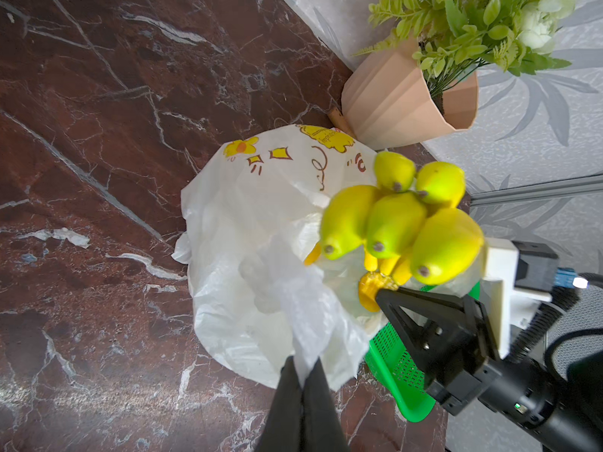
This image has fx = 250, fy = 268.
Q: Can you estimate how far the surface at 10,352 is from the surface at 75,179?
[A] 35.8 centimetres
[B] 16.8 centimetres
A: B
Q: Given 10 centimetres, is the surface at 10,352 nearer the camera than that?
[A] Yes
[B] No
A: B
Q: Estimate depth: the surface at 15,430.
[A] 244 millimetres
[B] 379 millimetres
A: A
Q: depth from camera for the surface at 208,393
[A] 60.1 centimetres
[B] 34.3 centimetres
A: B
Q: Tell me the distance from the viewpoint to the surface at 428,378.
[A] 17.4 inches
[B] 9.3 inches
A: B
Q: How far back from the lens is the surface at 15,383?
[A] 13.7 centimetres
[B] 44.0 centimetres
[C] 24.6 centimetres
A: C
